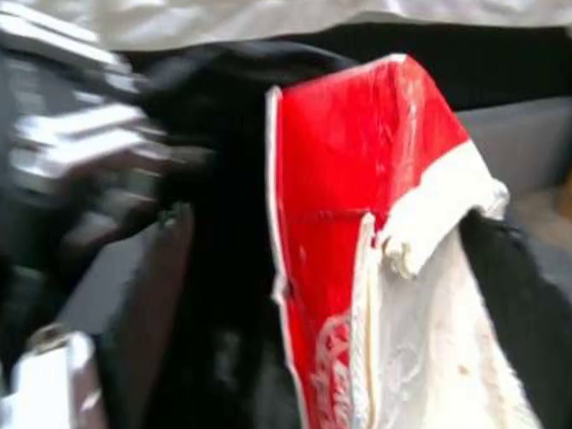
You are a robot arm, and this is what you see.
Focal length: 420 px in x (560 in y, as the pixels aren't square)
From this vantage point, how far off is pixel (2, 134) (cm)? Around 14.9 cm.
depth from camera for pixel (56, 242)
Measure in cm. It's roughly 16.2 cm from the lens.
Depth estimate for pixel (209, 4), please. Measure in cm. About 50.9 cm.
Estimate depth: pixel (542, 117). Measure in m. The depth is 0.940 m.
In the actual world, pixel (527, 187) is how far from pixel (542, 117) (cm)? 14.1 cm or so.
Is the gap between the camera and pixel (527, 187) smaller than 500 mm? No
